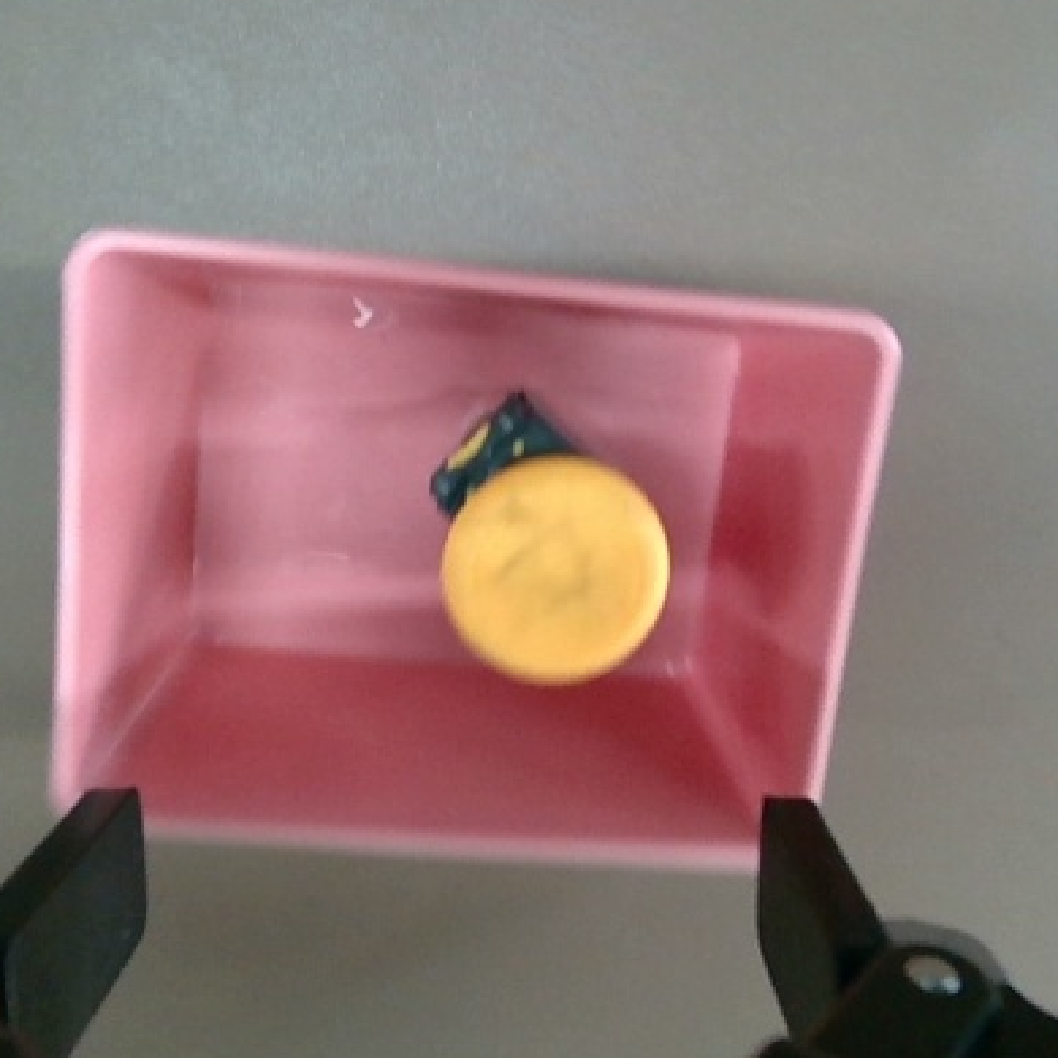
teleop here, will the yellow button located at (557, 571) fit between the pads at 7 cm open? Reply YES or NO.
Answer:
YES
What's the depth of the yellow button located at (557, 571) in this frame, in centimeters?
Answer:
~17.3 cm
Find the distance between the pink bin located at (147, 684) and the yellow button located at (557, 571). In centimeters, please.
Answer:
~10.7 cm
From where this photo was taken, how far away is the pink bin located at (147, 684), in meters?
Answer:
~0.227 m
